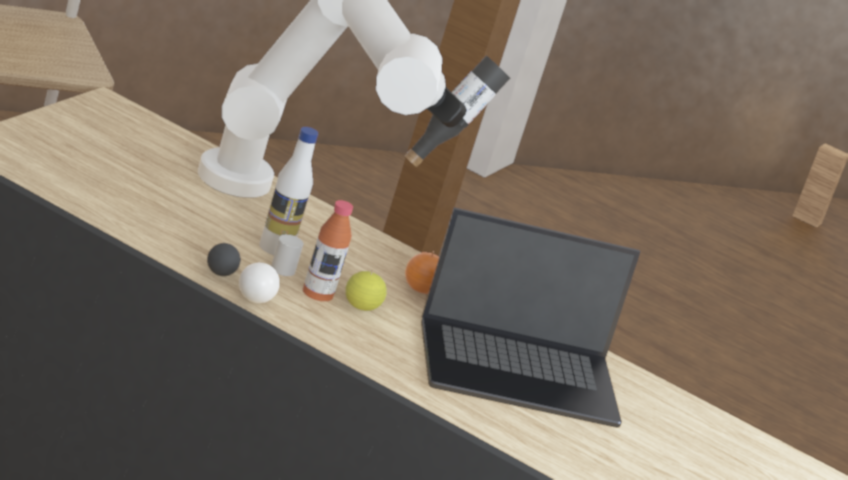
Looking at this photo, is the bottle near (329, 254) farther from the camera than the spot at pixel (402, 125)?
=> No
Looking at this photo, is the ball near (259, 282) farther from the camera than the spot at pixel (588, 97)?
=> No
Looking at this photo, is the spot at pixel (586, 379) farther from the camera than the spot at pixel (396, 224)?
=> No
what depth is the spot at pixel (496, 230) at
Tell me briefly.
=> 13.1 ft from the camera.
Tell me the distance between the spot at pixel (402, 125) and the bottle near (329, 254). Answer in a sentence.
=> The distance is about 10.0 ft.
